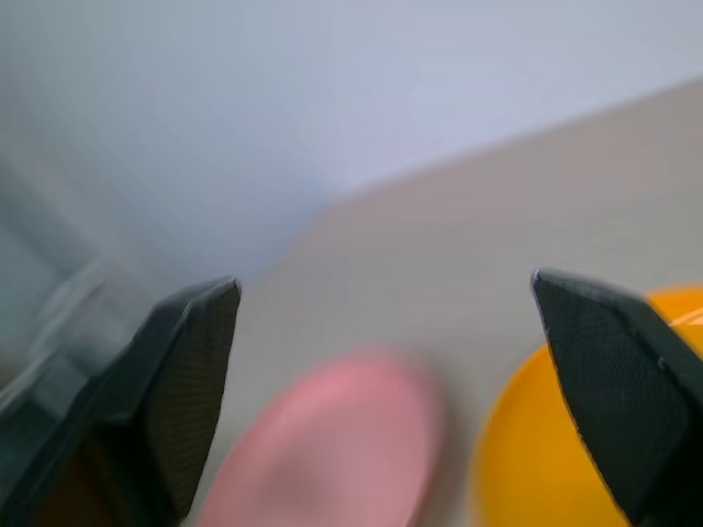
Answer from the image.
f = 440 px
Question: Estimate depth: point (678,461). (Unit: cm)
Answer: 6.1 centimetres

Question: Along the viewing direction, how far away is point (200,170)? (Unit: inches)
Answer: 34.6 inches

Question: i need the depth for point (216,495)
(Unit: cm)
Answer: 33.1 centimetres

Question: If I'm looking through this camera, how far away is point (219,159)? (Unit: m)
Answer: 0.853 metres

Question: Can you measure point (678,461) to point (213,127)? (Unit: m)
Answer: 0.863 metres

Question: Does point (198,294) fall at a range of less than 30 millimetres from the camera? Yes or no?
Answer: no

